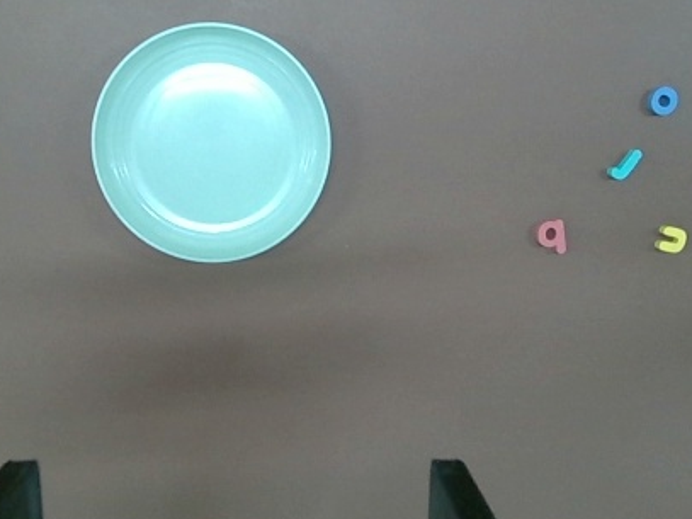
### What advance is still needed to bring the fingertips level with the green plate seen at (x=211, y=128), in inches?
approx. 16.2in

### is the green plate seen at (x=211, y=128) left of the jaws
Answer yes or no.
yes

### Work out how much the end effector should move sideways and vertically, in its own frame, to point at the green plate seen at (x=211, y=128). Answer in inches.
1.9in left / 4.3in up

